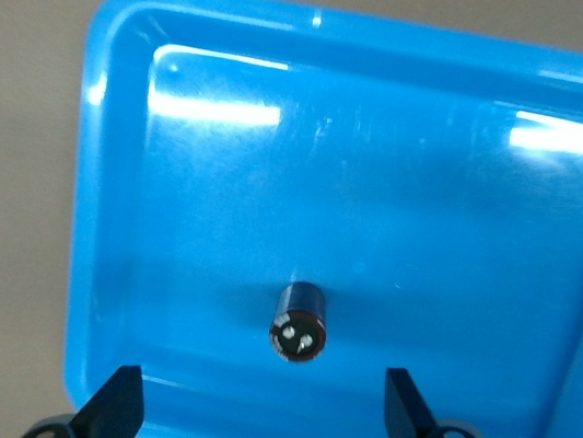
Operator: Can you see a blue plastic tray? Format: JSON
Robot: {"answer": true}
